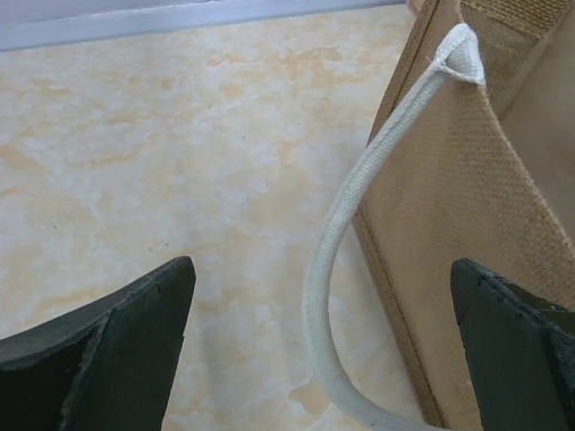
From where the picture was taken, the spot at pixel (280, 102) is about 508 millimeters away.
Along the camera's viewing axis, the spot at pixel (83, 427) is 85 millimeters out.
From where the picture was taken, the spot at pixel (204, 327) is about 378 millimeters away.
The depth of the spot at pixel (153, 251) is 412 millimeters.
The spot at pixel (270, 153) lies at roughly 471 millimeters from the camera.
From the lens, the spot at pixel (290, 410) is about 347 millimeters away.
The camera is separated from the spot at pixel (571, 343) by 75 millimeters.
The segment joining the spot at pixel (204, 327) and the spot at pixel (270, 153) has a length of 192 millimeters.
